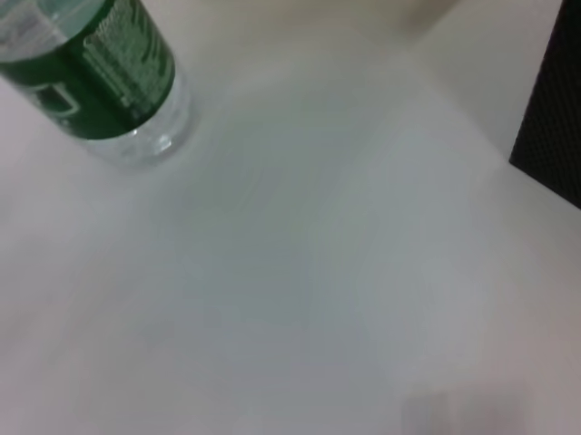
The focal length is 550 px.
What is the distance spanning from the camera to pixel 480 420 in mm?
192

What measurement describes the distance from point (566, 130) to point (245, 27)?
162 mm

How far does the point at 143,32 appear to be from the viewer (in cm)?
20.9

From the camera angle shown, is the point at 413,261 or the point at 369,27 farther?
the point at 369,27

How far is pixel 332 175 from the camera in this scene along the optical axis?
0.777 feet

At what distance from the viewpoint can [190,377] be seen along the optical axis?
0.216 meters

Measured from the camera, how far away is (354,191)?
0.232 m

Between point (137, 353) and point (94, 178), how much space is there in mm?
87

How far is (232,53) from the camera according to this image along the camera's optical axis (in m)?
0.272

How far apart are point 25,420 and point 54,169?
0.373 ft

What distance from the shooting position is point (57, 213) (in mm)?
256

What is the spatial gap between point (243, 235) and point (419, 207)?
7.4cm

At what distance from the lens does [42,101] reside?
20.5cm

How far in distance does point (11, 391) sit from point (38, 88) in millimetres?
124

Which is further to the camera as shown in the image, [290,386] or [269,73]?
[269,73]

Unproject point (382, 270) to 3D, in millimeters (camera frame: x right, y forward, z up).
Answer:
(34, 218, -21)

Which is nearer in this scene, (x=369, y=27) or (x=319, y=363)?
(x=319, y=363)

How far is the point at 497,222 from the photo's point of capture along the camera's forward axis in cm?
21.6

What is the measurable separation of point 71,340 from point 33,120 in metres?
0.118

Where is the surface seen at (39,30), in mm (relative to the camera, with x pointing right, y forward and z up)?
(-82, 178, 61)

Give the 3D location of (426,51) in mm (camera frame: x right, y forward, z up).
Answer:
(59, 251, 76)
